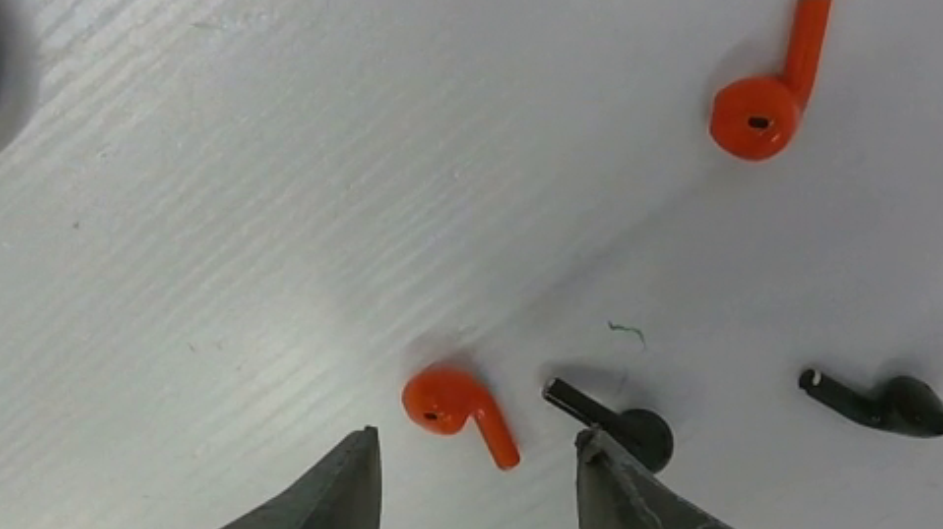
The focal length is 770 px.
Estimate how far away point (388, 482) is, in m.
0.187
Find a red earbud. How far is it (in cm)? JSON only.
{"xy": [441, 396], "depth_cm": 16.9}
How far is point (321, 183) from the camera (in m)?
0.157
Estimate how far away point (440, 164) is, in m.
0.156
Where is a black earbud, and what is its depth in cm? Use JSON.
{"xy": [902, 406], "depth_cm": 17.1}
